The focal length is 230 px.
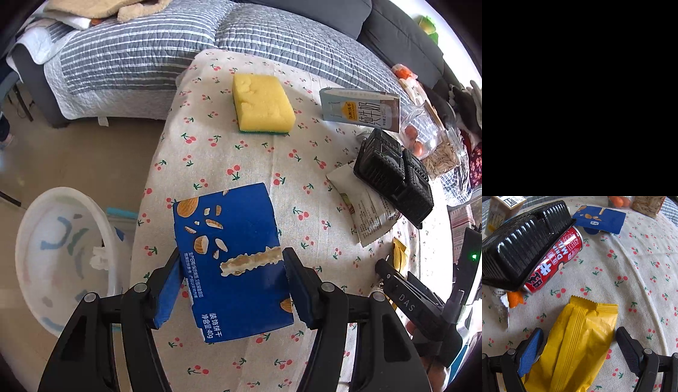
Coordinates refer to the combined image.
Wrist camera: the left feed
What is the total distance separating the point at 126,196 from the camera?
477 millimetres

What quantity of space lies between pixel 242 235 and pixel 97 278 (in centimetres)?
36.6

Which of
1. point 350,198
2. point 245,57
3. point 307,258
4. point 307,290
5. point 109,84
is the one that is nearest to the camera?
point 307,290

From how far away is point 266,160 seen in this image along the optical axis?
193 millimetres

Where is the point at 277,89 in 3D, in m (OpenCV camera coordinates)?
(0.053, -0.142, 0.195)

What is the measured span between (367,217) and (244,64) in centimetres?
29.9

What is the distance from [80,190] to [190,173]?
54.0cm

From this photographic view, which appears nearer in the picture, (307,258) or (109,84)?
(307,258)

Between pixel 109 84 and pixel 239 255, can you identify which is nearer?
pixel 239 255

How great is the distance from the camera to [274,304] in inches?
3.38

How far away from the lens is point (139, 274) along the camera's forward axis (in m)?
0.142

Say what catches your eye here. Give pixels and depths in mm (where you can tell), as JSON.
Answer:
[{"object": "yellow sponge", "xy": [261, 101], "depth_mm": 183}, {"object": "blue biscuit box", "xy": [231, 253], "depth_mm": 93}, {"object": "white wrapper", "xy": [365, 205], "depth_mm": 168}, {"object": "milk carton", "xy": [359, 112], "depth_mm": 185}, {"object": "cherry-print tablecloth", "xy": [216, 156], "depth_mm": 189}, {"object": "white trash bin", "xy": [60, 259]}]

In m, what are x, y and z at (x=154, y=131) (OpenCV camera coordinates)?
(-0.279, -0.249, 0.563)

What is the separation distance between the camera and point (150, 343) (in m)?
0.042

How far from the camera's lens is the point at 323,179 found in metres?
0.200

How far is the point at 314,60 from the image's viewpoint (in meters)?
0.280

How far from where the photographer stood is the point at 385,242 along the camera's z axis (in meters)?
0.190

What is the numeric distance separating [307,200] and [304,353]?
0.536ft
